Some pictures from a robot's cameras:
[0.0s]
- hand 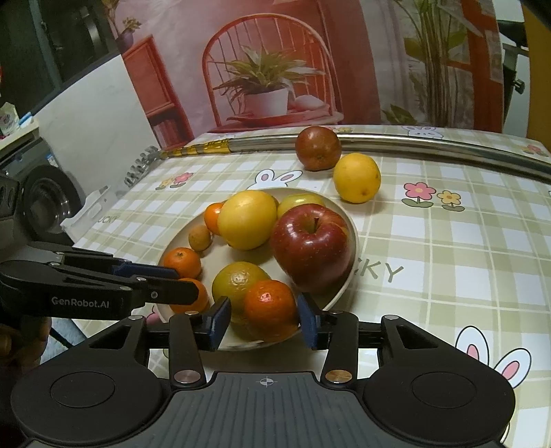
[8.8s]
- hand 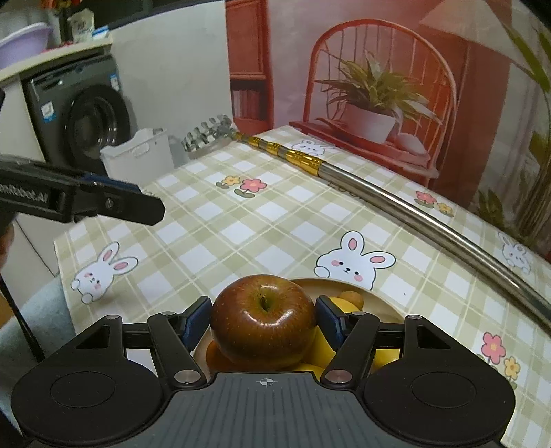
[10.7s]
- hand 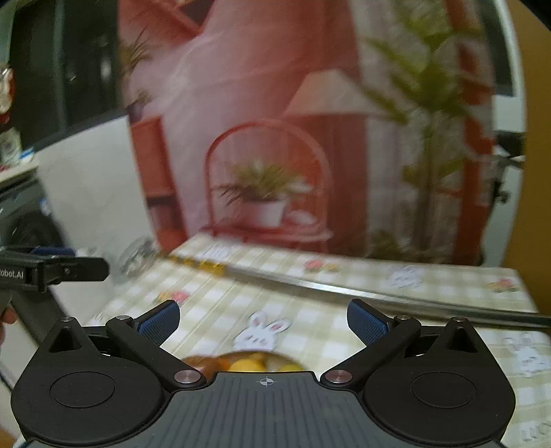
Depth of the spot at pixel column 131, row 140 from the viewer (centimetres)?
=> 85.3 cm
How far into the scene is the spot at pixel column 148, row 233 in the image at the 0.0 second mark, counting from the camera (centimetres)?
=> 35.9 cm
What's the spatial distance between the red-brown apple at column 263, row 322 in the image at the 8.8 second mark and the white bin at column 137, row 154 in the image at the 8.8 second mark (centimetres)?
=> 114.5 cm
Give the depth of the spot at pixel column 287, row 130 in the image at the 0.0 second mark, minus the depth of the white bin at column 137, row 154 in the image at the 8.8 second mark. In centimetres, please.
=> -49.0 cm
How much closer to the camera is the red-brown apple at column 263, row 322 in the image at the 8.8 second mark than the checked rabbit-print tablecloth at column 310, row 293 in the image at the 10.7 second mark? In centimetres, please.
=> 34.9 cm
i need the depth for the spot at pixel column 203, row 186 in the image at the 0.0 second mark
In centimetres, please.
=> 41.9 cm
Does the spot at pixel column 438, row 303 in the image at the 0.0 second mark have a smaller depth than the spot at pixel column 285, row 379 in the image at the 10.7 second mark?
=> no
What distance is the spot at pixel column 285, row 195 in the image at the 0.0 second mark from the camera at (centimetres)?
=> 28.9 cm
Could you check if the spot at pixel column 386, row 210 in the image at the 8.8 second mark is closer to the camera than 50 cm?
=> yes
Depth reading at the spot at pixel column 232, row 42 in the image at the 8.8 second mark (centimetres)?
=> 67.0 cm
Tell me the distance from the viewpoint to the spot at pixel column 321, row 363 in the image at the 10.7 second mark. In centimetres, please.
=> 33.3 cm
